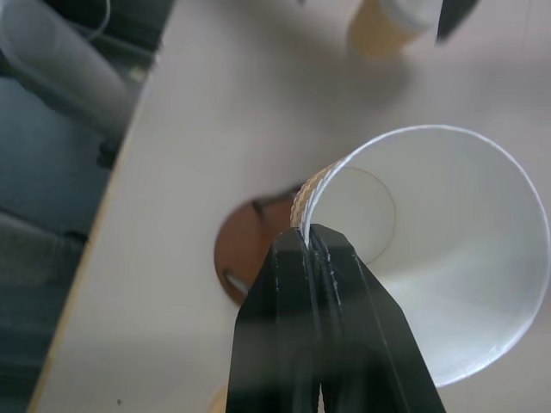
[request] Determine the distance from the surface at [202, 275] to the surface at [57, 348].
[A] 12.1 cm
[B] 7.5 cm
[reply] A
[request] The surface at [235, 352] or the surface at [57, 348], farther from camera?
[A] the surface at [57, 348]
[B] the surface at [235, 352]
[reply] A
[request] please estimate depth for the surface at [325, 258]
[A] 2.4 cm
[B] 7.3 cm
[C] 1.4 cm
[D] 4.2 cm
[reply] B
